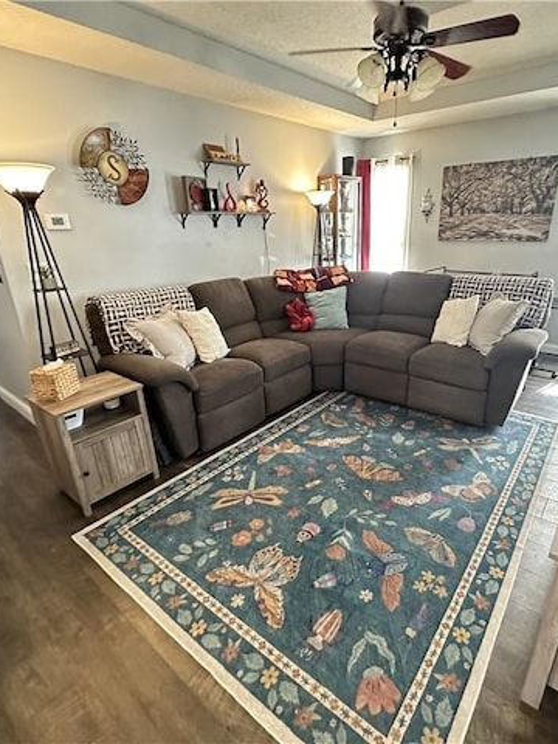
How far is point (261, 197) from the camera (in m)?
3.990
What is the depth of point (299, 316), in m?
3.641
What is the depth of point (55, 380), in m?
1.998
